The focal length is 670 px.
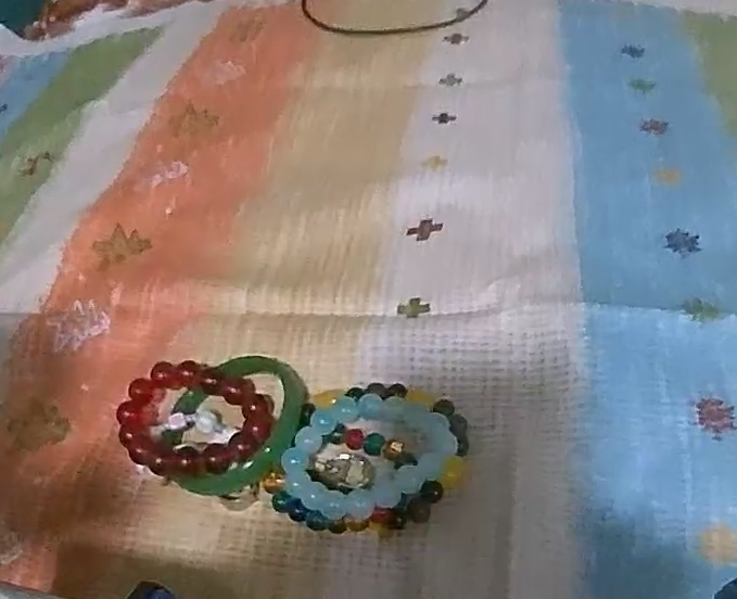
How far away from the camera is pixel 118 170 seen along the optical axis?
18.00 inches

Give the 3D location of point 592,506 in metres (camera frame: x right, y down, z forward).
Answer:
(0.088, 0.081, 0.244)

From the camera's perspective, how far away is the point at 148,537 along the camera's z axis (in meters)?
0.268

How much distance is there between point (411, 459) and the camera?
268 mm

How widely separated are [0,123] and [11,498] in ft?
1.448

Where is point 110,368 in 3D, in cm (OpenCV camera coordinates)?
(-13.7, 3.2, 33.3)

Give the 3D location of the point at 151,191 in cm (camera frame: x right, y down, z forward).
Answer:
(-14.6, -7.5, 43.1)

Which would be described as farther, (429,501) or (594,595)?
(429,501)

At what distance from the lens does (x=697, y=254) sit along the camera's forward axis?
326 mm

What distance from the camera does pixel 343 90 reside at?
47.9 cm

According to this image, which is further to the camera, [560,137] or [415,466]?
[560,137]

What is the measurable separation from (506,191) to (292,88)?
0.204m

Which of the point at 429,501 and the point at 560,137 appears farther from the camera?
the point at 560,137

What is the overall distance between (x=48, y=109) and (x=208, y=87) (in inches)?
7.07

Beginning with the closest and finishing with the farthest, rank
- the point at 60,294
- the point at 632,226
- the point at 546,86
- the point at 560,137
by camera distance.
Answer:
the point at 632,226 → the point at 60,294 → the point at 560,137 → the point at 546,86

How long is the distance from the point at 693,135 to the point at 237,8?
449mm

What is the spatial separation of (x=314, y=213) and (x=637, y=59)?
290 millimetres

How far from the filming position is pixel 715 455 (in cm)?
24.9

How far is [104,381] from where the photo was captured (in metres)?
0.328

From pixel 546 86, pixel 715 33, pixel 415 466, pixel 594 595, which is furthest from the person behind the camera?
pixel 715 33

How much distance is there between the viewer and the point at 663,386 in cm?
27.3

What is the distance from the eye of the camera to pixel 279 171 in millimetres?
423

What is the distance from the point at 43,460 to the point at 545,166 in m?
0.323
